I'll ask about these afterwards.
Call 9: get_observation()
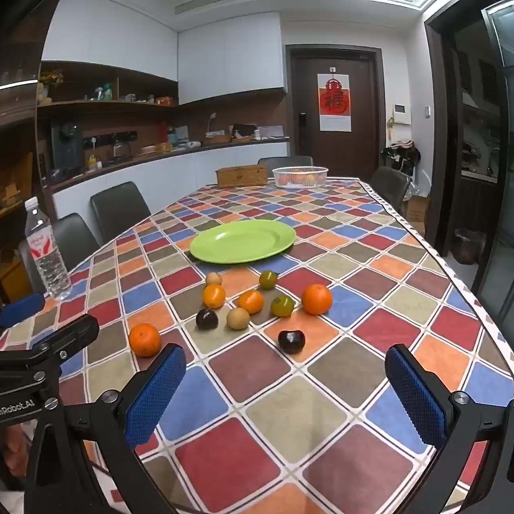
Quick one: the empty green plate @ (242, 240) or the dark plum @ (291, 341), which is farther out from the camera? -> empty green plate
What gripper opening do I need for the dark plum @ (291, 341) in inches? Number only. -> 1.1
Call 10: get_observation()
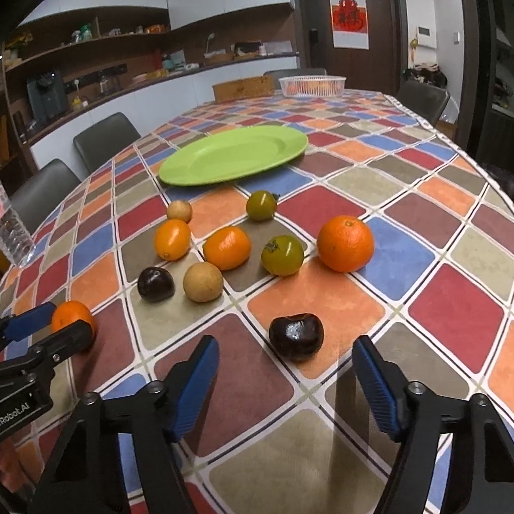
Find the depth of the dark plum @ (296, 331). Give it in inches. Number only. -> 4.7
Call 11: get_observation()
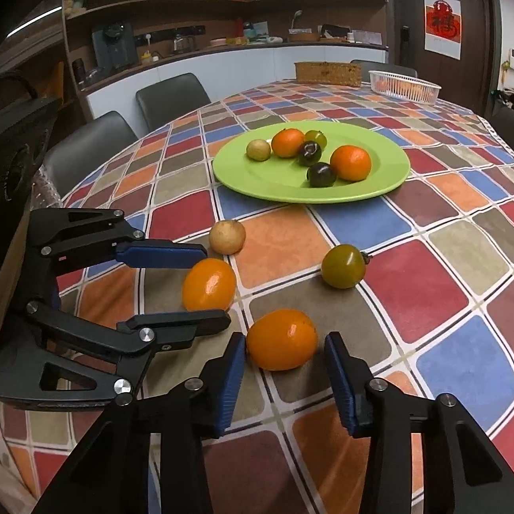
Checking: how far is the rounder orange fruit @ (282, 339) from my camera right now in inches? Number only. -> 4.3
